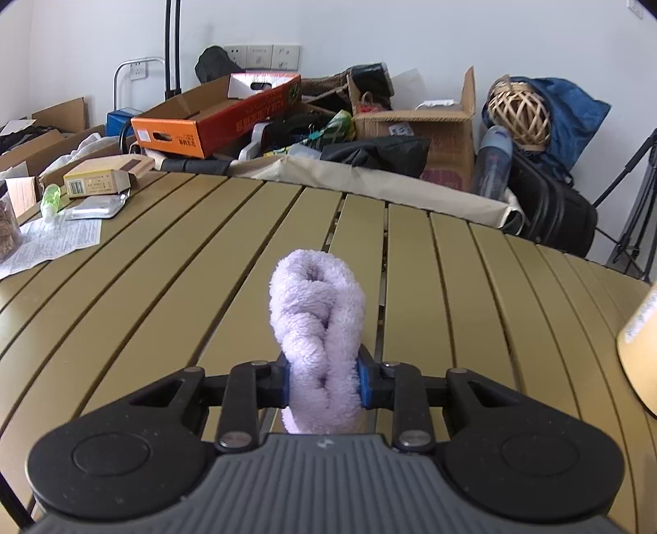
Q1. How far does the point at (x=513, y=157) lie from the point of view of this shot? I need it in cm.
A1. It's roughly 50.2 cm from the lens.

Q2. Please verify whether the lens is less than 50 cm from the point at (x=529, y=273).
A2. yes

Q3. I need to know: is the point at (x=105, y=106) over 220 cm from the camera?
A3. no

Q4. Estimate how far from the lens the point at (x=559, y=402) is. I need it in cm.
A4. It's about 17.8 cm away.

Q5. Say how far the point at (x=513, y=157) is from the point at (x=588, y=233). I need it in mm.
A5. About 290 mm.

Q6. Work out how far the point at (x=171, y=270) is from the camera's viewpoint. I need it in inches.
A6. 10.2 in from the camera.

